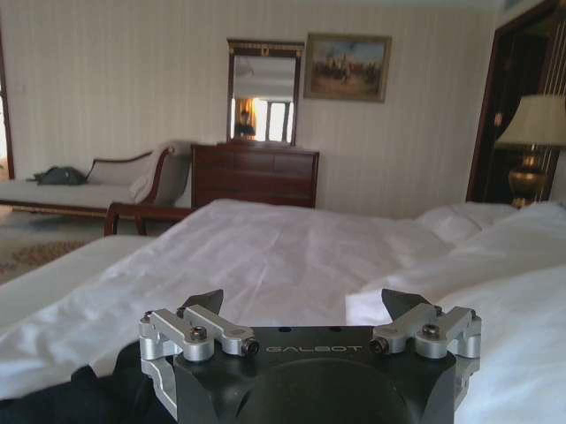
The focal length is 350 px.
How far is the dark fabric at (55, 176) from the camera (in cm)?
330.4
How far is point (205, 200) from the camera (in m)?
3.201
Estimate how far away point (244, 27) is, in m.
3.293
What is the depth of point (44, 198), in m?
2.997
